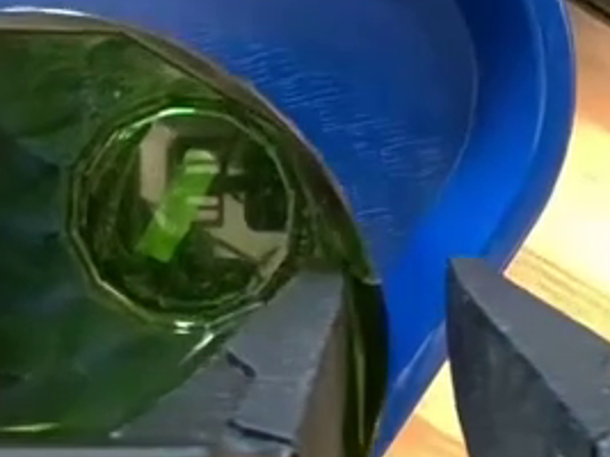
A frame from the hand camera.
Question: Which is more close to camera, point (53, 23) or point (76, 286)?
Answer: Point (53, 23).

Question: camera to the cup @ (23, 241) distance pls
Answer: 136 millimetres.

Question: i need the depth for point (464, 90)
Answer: 203 millimetres.

